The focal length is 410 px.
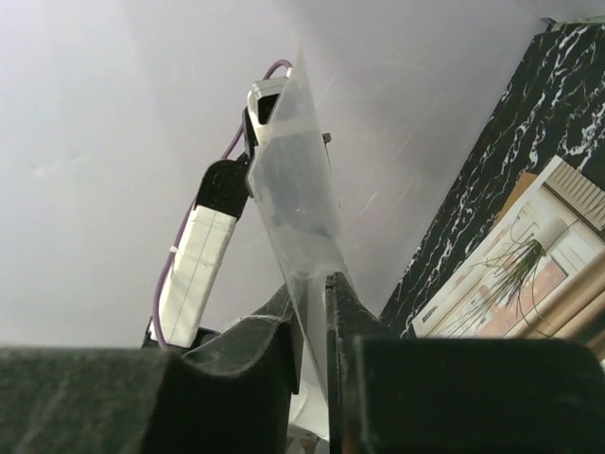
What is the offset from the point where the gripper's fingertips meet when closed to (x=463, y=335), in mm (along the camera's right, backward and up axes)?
(260, -500, -158)

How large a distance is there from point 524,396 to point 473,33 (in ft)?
2.910

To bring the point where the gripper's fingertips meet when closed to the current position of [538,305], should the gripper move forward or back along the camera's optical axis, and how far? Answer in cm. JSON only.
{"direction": "forward", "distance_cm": 38.6}

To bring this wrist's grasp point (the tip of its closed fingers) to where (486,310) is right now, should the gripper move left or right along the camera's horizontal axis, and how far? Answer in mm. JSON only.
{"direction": "right", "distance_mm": 286}

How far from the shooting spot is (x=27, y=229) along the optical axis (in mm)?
776

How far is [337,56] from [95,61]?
1.342 feet

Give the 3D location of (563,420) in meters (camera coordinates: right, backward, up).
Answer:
(0.019, -0.028, -0.014)

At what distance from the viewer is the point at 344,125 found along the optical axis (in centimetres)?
78.5

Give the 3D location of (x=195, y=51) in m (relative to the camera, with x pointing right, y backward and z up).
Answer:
(-0.181, -0.713, 0.298)

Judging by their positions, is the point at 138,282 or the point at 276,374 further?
the point at 138,282

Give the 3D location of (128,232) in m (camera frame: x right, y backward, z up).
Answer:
(-0.328, -0.801, -0.010)

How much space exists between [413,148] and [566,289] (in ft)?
1.356

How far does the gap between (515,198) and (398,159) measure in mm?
249

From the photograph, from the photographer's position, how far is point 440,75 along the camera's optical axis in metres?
0.780

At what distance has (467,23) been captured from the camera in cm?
75.7

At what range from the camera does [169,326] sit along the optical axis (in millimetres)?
519

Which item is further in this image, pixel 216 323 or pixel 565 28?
pixel 216 323

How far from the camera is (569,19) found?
2.300 ft

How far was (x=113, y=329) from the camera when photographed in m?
0.861

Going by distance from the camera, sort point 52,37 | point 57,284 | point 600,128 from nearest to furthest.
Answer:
point 600,128
point 52,37
point 57,284

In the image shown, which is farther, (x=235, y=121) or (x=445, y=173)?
(x=445, y=173)

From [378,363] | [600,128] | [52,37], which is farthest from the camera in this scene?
[52,37]

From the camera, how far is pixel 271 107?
0.431 meters

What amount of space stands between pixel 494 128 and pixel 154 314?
0.687 metres

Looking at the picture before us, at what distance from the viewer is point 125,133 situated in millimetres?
744

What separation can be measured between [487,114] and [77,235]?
83.7 centimetres

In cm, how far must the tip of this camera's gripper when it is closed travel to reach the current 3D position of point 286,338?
5.1
